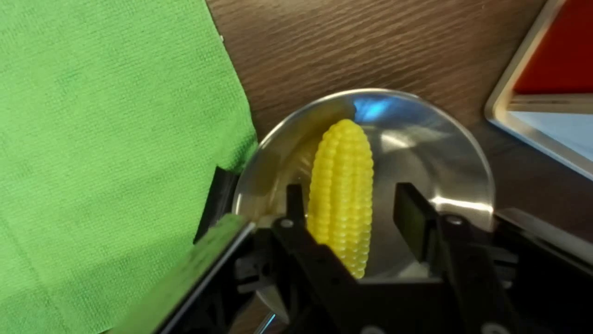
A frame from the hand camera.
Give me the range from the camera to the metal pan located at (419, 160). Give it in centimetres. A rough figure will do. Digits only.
19
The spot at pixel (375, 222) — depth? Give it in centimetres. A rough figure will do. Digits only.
20
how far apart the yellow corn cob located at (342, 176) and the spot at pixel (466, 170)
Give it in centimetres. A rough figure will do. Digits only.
7
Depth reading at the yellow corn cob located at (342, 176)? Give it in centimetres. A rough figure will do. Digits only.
16
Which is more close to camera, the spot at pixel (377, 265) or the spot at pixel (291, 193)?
spot at pixel (291, 193)
